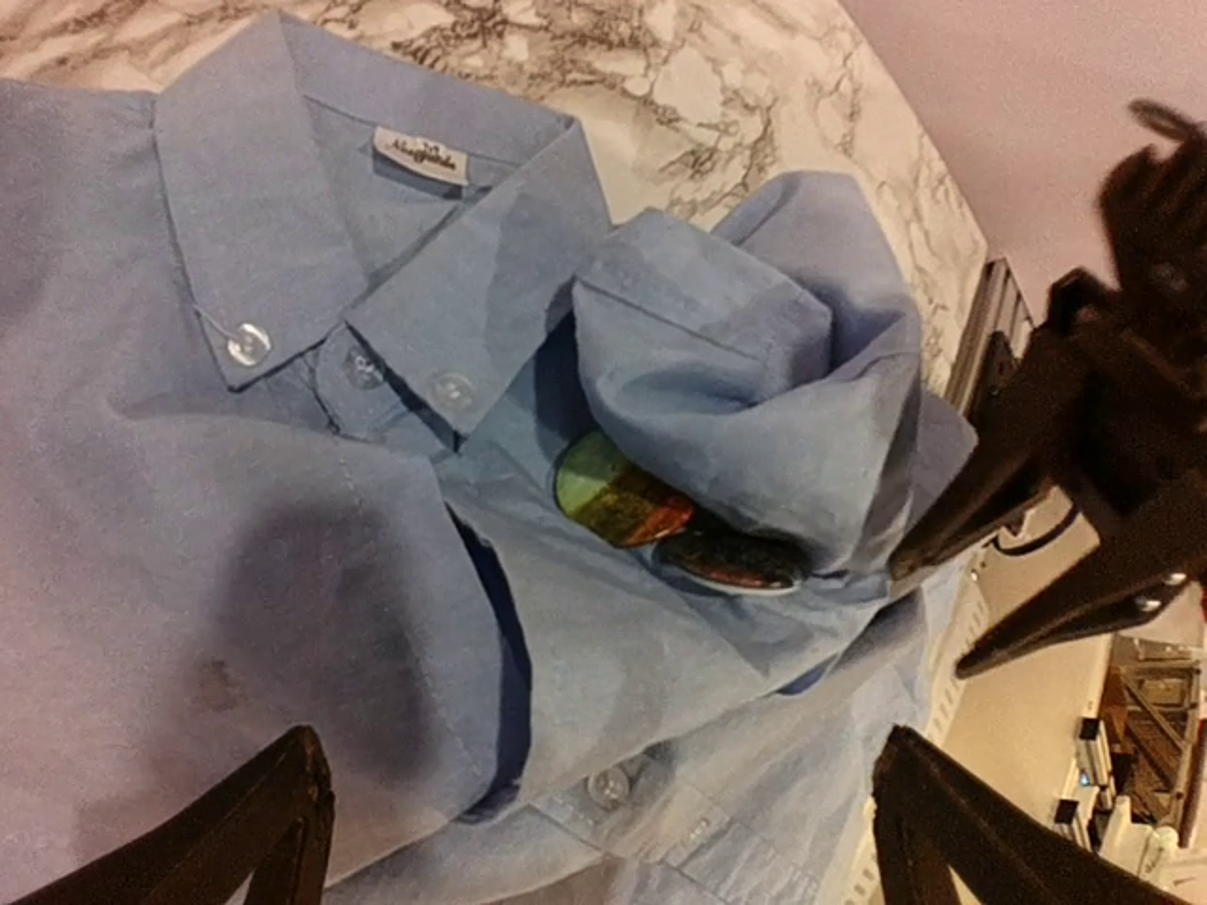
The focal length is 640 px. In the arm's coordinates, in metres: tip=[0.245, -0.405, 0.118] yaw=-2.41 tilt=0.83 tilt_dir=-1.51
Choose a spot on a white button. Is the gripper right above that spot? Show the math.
White button: pixel (249, 344)
Where the gripper would land: (559, 758)
Gap right in the image: about -0.052 m
Gap up in the image: about 0.089 m
Image right, in the arm's axes = (cos(yaw), sin(yaw)) = (cos(-2.41), sin(-2.41)) = (-0.744, -0.668)
Image up, in the arm's axes = (-sin(yaw), cos(yaw)) = (0.668, -0.744)
Move = gap right * image right + gap up * image up = -0.052 * (-0.744, -0.668) + 0.089 * (0.668, -0.744) = (0.098, -0.031) m
Target = tip + move = (0.245, -0.405) + (0.098, -0.031) = (0.343, -0.436) m
Length of the move = sqrt(0.098^2 + (-0.031)^2) = 0.103 m
Lined up (within 0.02 m)? 0.103 >= 0.02, so no
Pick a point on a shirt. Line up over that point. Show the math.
Shirt: pixel (304, 372)
Where the gripper would land: (559, 758)
Gap right in the image: about -0.036 m
Gap up in the image: about 0.084 m
Image right, in the arm's axes = (cos(yaw), sin(yaw)) = (cos(-2.41), sin(-2.41)) = (-0.744, -0.668)
Image up, in the arm's axes = (-sin(yaw), cos(yaw)) = (0.668, -0.744)
Move = gap right * image right + gap up * image up = -0.036 * (-0.744, -0.668) + 0.084 * (0.668, -0.744) = (0.083, -0.038) m
Target = tip + move = (0.245, -0.405) + (0.083, -0.038) = (0.328, -0.443) m
Length of the move = sqrt(0.083^2 + (-0.038)^2) = 0.091 m
Lined up to begin with (within 0.02 m)? 0.091 >= 0.02, so no
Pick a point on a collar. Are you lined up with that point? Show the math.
Collar: pixel (472, 306)
Where the gripper would land: (559, 758)
Gap right in the image: about 0.008 m (as if seen from straight overhead; perspective puts the point's pixel left of the landing spot)
Gap up in the image: about 0.107 m
Image right, in the arm's axes = (cos(yaw), sin(yaw)) = (cos(-2.41), sin(-2.41)) = (-0.744, -0.668)
Image up, in the arm's axes = (-sin(yaw), cos(yaw)) = (0.668, -0.744)
Move = gap right * image right + gap up * image up = 0.008 * (-0.744, -0.668) + 0.107 * (0.668, -0.744) = (0.066, -0.085) m
Target = tip + move = (0.245, -0.405) + (0.066, -0.085) = (0.311, -0.490) m
Length of the move = sqrt(0.066^2 + (-0.085)^2) = 0.108 m
Lined up (within 0.02 m)? 0.108 >= 0.02, so no
